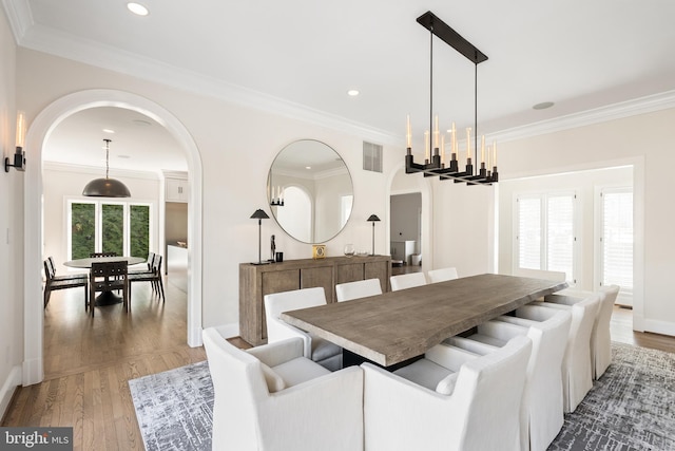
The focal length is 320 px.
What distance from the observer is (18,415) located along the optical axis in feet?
7.10

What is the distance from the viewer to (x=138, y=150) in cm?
628

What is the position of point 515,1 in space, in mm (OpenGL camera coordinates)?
(1236, 1555, -2221)

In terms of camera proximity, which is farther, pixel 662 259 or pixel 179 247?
pixel 179 247

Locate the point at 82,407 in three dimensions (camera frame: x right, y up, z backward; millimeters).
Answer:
(-1830, -1303, -2293)

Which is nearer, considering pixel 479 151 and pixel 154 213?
pixel 479 151

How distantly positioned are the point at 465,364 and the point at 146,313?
16.4 feet

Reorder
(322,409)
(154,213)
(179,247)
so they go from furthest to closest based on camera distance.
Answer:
(154,213), (179,247), (322,409)

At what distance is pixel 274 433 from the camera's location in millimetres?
1274

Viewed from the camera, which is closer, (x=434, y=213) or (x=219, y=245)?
(x=219, y=245)

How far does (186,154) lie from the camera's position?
343cm

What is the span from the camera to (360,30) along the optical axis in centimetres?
256

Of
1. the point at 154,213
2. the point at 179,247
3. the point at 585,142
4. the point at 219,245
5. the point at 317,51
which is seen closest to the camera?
the point at 317,51

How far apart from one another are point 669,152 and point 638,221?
0.87 meters

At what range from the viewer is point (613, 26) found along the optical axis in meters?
2.48

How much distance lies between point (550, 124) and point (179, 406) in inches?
222

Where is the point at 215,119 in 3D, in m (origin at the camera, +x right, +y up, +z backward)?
(-1.37, 1.19, -3.59)

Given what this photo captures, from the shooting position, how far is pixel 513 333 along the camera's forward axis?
2227 mm

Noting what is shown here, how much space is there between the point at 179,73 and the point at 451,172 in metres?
2.85

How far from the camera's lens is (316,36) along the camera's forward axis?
2.65 meters

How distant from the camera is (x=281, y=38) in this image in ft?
8.80

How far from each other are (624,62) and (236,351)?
4123 mm

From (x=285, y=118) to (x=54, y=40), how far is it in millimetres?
2259
